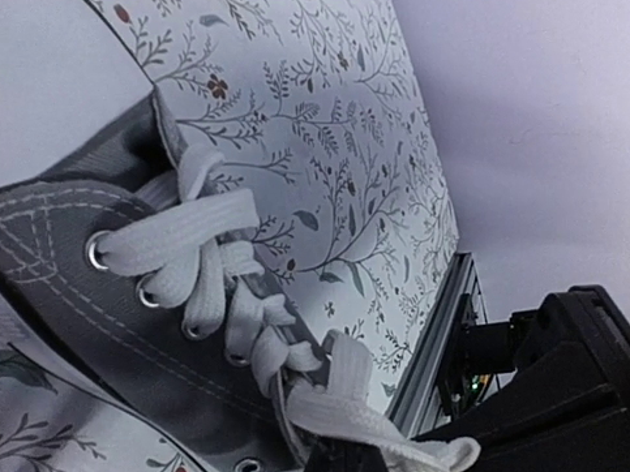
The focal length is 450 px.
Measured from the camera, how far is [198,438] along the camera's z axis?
0.113 m

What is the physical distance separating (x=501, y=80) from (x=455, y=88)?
0.224ft

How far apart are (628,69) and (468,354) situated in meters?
0.454

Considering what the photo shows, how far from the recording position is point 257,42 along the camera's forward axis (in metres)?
0.244

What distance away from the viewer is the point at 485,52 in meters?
0.560

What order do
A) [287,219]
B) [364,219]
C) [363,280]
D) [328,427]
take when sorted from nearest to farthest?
1. [328,427]
2. [287,219]
3. [363,280]
4. [364,219]

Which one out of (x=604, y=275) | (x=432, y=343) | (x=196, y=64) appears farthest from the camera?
(x=604, y=275)

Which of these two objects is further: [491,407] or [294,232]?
[294,232]

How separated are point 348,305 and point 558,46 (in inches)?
19.59

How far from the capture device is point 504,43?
545 millimetres

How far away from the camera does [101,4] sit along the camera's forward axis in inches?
5.80

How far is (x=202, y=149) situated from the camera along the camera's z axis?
112 millimetres

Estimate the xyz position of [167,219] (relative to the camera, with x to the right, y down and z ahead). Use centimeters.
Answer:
(-3.2, -0.3, 9.2)

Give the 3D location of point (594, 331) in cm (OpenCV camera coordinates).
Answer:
(8.8, 3.1, 11.9)

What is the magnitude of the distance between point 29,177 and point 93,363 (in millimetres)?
45

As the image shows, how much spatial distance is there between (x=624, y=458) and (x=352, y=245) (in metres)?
0.236

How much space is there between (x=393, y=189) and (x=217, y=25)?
23.7 cm

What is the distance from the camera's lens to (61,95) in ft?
0.285

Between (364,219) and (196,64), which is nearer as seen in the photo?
(196,64)

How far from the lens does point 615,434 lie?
90mm

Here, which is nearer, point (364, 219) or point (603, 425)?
point (603, 425)

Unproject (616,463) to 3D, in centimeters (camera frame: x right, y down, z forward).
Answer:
(7.5, 5.8, 8.4)

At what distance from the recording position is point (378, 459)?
0.079 m
